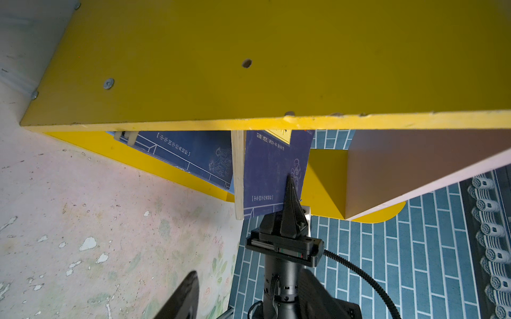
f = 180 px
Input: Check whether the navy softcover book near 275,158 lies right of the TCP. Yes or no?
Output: yes
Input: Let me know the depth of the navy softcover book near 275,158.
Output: In camera coordinates, the navy softcover book near 275,158 has a depth of 7.8 inches.
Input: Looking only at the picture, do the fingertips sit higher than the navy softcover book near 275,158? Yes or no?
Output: No.
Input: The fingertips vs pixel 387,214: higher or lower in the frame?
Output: In the frame, the fingertips appear lower than pixel 387,214.
